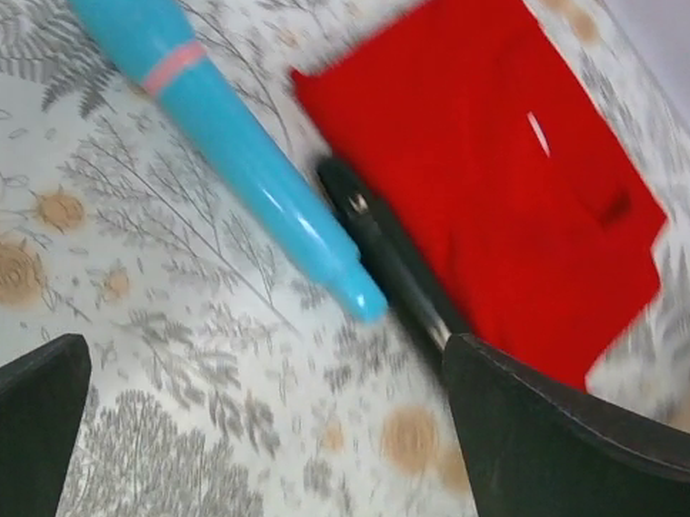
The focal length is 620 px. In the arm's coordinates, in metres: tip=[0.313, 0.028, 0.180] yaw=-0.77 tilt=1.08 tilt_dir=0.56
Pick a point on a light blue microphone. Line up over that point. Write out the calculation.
Light blue microphone: pixel (126, 7)
Spot straight below the gripper: (131, 350)
Gap right in the image ≈ -0.017 m
Gap up in the image ≈ 0.159 m
Image right, in the arm's axes = (cos(yaw), sin(yaw)) = (cos(-0.77), sin(-0.77)) = (0.718, -0.696)
Image up, in the arm's axes = (-sin(yaw), cos(yaw)) = (0.696, 0.718)
Move = gap right × image right + gap up × image up = -0.017 × (0.718, -0.696) + 0.159 × (0.696, 0.718) = (0.098, 0.126) m
New position = tip + move = (0.313, 0.028) + (0.098, 0.126) = (0.411, 0.154) m
Distance to move = √(0.098² + 0.126²) = 0.160 m
Lined up before the move (within 0.02 m)? 0.160 ≥ 0.02, so no
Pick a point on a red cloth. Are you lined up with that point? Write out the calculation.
Red cloth: pixel (533, 222)
Spot straight below the gripper: (131, 350)
Gap right in the image ≈ 0.242 m
Gap up in the image ≈ 0.081 m
Image right, in the arm's axes = (cos(yaw), sin(yaw)) = (cos(-0.77), sin(-0.77)) = (0.718, -0.696)
Image up, in the arm's axes = (-sin(yaw), cos(yaw)) = (0.696, 0.718)
Move = gap right × image right + gap up × image up = 0.242 × (0.718, -0.696) + 0.081 × (0.696, 0.718) = (0.230, -0.110) m
New position = tip + move = (0.313, 0.028) + (0.230, -0.110) = (0.543, -0.082) m
Distance to move = √(0.230² + (-0.110)²) = 0.255 m
Lined up (within 0.02 m)? 0.255 ≥ 0.02, so no
